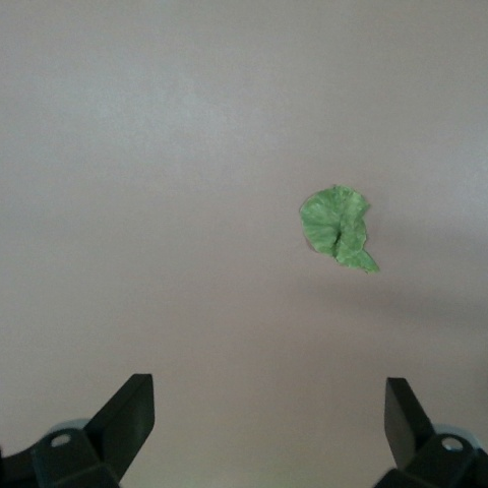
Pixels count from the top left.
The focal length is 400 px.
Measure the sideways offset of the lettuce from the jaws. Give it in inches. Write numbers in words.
right three inches
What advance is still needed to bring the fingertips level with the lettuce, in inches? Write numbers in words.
seventeen inches
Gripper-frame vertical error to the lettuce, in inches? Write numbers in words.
up two inches
